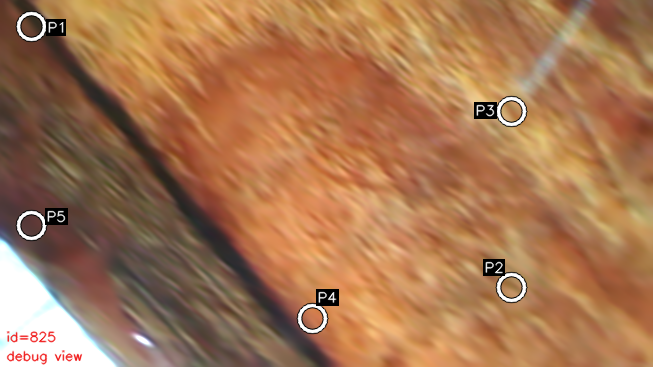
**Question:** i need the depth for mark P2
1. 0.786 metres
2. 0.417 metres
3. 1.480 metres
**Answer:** 2

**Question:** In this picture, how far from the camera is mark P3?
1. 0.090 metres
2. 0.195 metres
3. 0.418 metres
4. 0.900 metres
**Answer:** 3

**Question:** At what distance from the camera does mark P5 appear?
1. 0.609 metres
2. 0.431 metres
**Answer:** 2

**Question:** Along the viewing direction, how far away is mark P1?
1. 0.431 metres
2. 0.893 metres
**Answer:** 1

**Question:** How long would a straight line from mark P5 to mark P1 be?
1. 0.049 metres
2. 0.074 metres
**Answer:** 2

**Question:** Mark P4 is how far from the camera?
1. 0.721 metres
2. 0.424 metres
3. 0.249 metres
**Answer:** 2

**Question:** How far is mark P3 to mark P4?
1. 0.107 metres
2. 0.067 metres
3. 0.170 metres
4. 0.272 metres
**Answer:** 1

